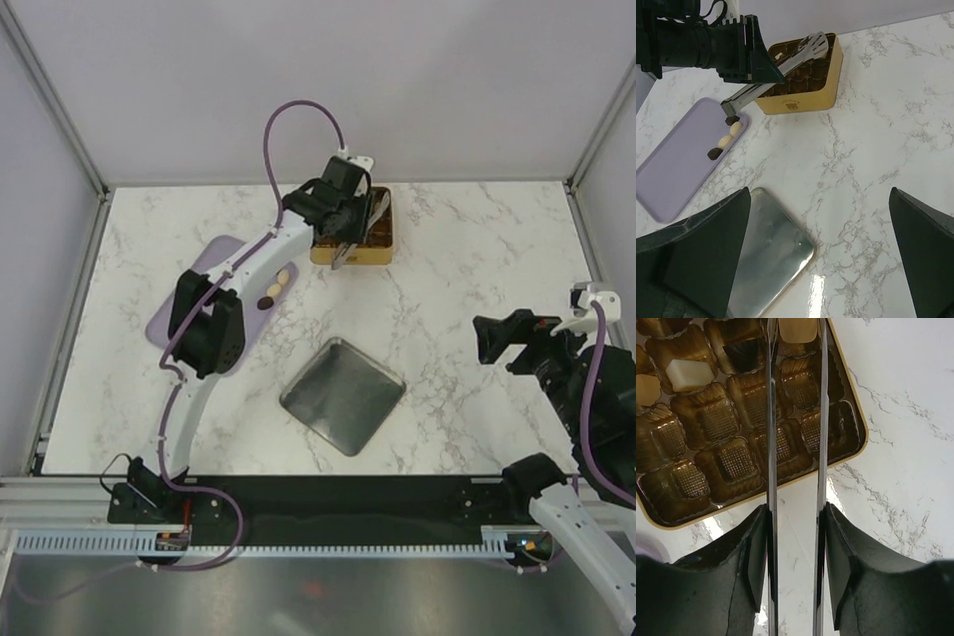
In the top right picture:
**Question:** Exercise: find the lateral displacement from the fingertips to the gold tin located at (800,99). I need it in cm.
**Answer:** Just about 4.1 centimeters to the left.

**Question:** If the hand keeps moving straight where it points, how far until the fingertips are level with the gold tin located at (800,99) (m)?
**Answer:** 0.367 meters or so.

